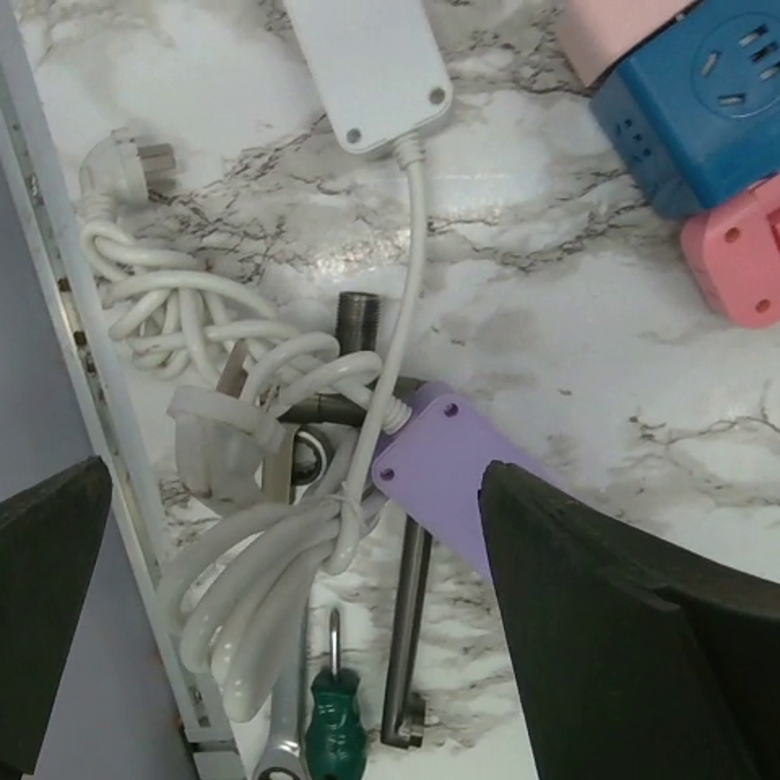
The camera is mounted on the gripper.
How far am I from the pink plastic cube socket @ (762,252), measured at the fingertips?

Roughly 210 mm.

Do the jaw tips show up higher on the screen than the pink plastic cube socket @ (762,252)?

No.

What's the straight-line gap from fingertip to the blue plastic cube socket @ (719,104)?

Roughly 187 mm.

